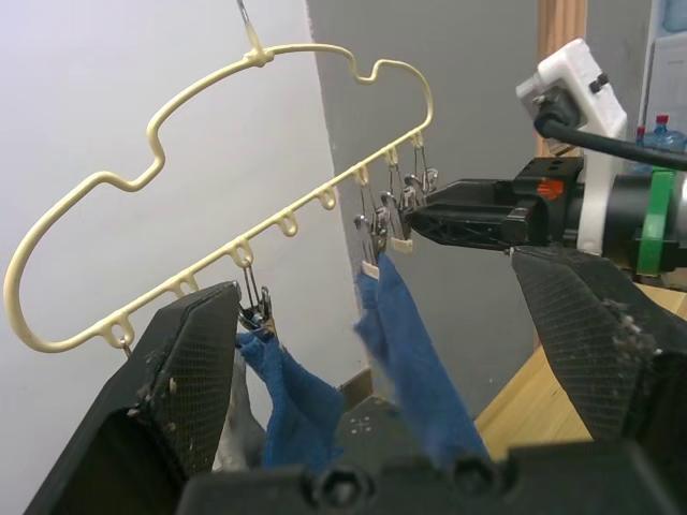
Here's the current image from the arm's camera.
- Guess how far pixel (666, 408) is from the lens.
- approx. 6.0 cm
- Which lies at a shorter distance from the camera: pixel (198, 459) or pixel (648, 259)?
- pixel (198, 459)
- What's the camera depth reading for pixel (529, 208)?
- approx. 19.8 cm
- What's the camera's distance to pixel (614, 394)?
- approx. 6.8 cm
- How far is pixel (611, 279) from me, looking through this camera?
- approx. 7.5 cm
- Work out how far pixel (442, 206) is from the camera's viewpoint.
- approx. 22.6 cm
